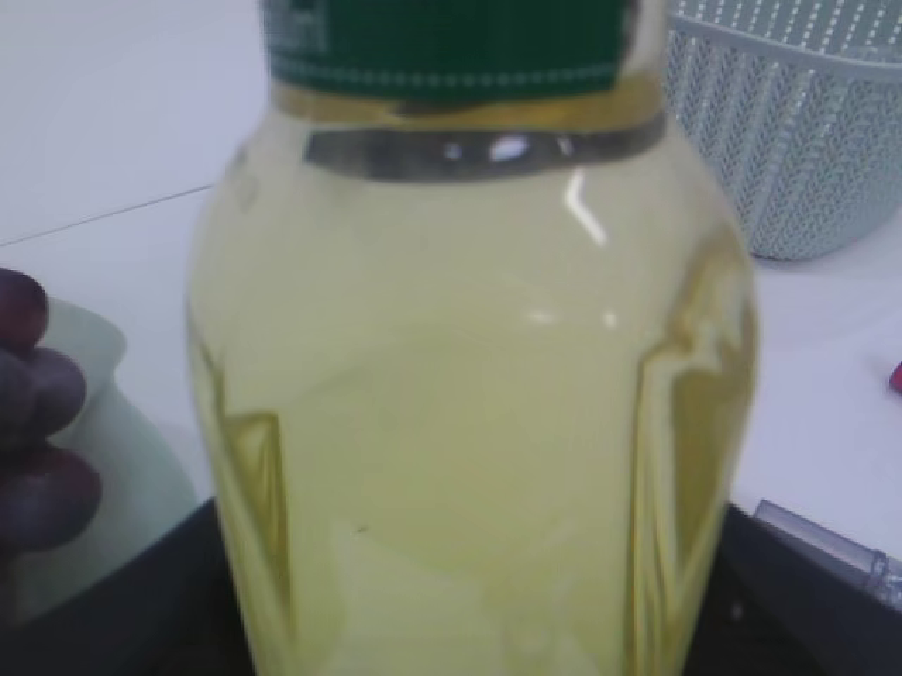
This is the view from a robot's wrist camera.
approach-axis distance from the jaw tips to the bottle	169 millimeters
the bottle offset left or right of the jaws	Right by 5 millimeters
